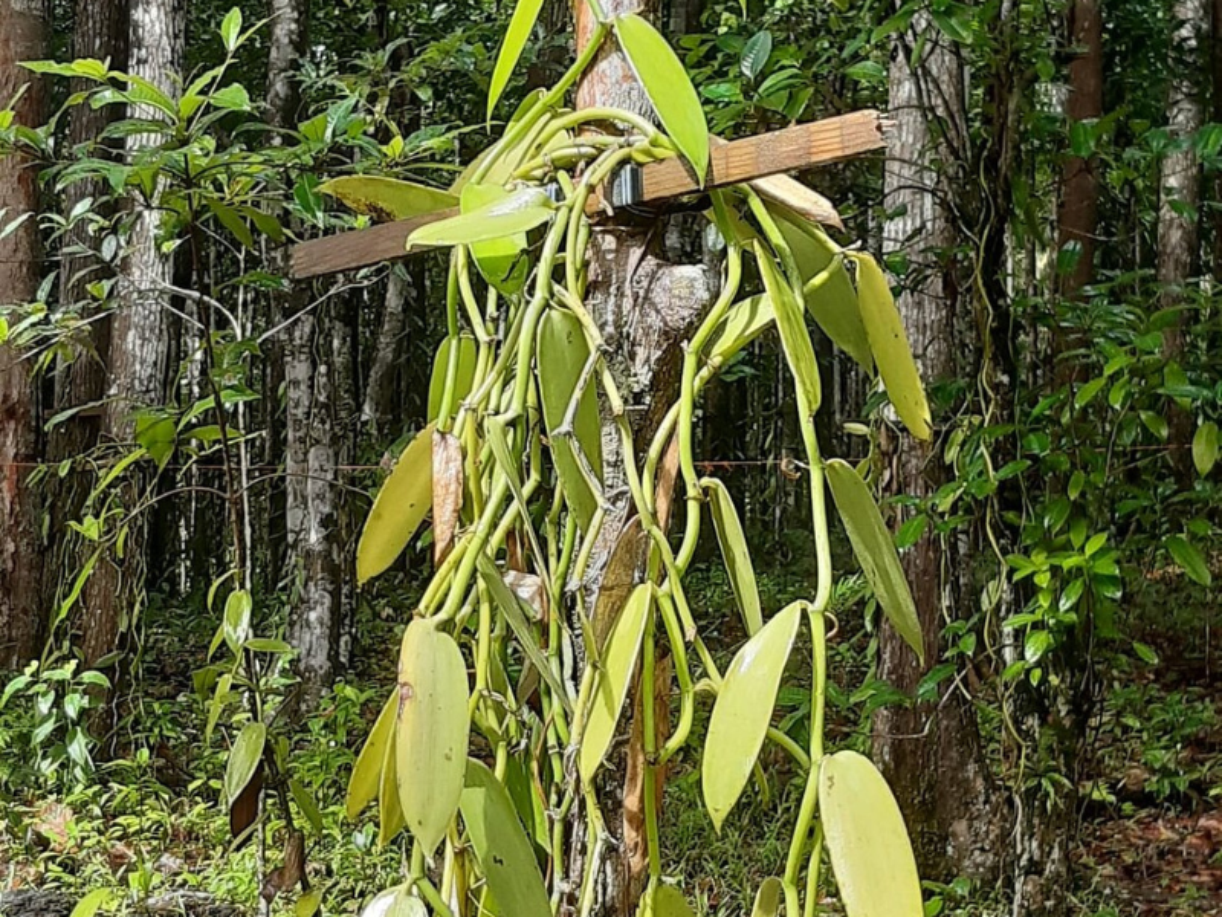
Question: What is the real-world size of the horizontal wooden batten at (653, 184) at its longest? (Unit: m) A rough figure will do. Digits only.
Answer: 0.5

Question: Does the width of the sunlit leaf at (746, 712) exceed 0.067m?
Answer: no

Question: The tree trunk at (935, 564) and the broad green leaf at (431, 731): which is further from the camera?
Answer: tree trunk

Question: The horizontal wooden batten at (653, 184) is how far from the sunlit leaf at (746, 712)? (Unit: m) A rough figure will do. Digits only.
Answer: 0.5

Question: Determine whether the broad green leaf at (431, 731) is wider than 0.08m.
Answer: no

